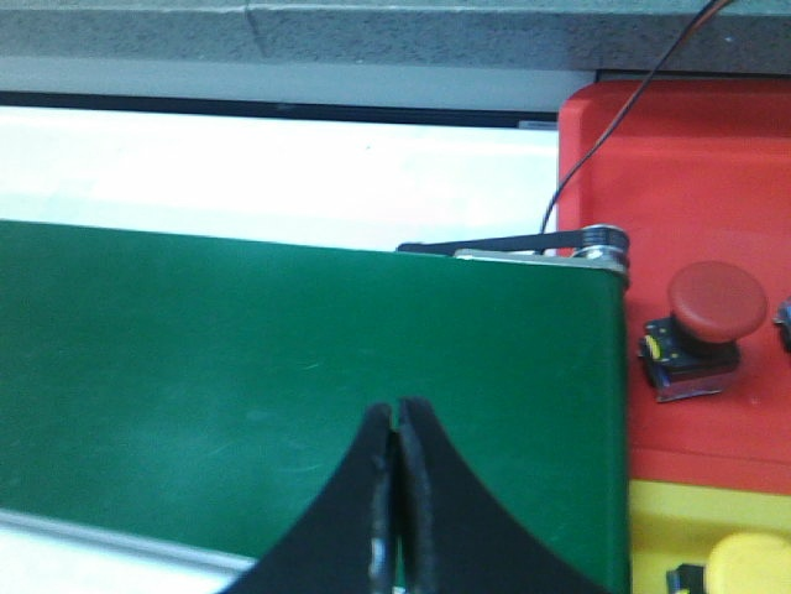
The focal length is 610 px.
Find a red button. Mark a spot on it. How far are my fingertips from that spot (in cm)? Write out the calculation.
Where the fingertips would meet: pixel (407, 450), depth ≈ 11.7 cm
Red button: pixel (716, 303), depth ≈ 25.2 cm
Forward = object depth − fingertip depth = 25.2 − 11.7 = 13.5 cm
Right of the fingertips ≈ 13.0 cm
Down from the fingertips ≈ -2.3 cm
Total distance = √(forward² + right² + down²) = √(13.5² + 13.0² + (-2.3)²) = 18.9 cm
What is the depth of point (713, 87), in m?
0.375
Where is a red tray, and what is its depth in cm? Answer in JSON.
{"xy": [692, 162], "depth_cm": 39.1}
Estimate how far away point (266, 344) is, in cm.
27.7
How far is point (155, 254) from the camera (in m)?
0.315
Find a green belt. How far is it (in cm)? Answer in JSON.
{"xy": [286, 373], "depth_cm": 26.8}
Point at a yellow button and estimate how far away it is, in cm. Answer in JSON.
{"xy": [744, 566], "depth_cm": 19.8}
